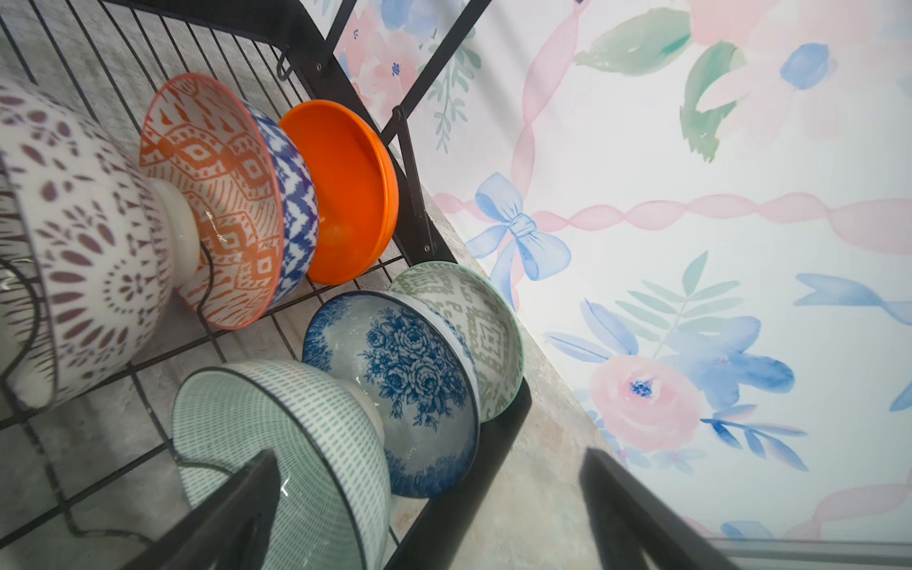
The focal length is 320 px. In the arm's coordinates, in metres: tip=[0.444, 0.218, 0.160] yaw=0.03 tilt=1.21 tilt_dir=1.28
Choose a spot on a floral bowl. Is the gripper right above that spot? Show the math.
Floral bowl: pixel (409, 375)
Where the gripper would land: (368, 480)
Offset right in the picture ≈ 0.065 m
Offset up in the picture ≈ 0.072 m
Picture right, in the arm's axes = (cos(yaw), sin(yaw)) = (cos(0.03), sin(0.03)) = (1.000, 0.030)
Picture up, in the arm's axes = (-sin(yaw), cos(yaw)) = (-0.030, 1.000)
Move = offset right × picture right + offset up × picture up = 0.065 × (1.000, 0.030) + 0.072 × (-0.030, 1.000) = (0.063, 0.074) m
Goal = tip + move = (0.444, 0.218) + (0.063, 0.074) = (0.507, 0.292) m
Length of the move = √(0.063² + 0.074²) = 0.097 m
Lined up (within 0.02 m)? 0.097 ≥ 0.02, so no
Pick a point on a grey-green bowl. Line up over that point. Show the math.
Grey-green bowl: pixel (479, 326)
Where the gripper would land: (368, 480)
Offset right in the picture ≈ 0.100 m
Offset up in the picture ≈ 0.105 m
Picture right, in the arm's axes = (cos(yaw), sin(yaw)) = (cos(0.03), sin(0.03)) = (1.000, 0.030)
Picture up, in the arm's axes = (-sin(yaw), cos(yaw)) = (-0.030, 1.000)
Move = offset right × picture right + offset up × picture up = 0.100 × (1.000, 0.030) + 0.105 × (-0.030, 1.000) = (0.097, 0.108) m
Goal = tip + move = (0.444, 0.218) + (0.097, 0.108) = (0.541, 0.326) m
Length of the move = √(0.097² + 0.108²) = 0.145 m
Lined up before the move (within 0.02 m)? 0.145 ≥ 0.02, so no
